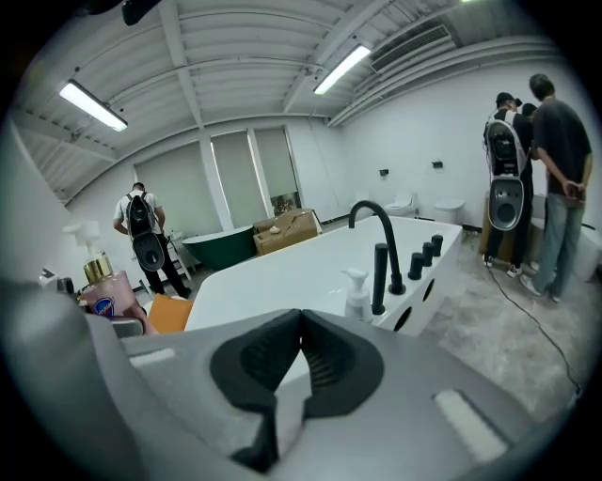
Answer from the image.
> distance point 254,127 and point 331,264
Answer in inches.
125.1
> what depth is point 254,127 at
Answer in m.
2.451
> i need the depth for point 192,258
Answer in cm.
239.1
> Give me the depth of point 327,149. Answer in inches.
124.0
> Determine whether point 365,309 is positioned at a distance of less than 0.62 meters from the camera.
yes
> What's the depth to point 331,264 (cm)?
103.2
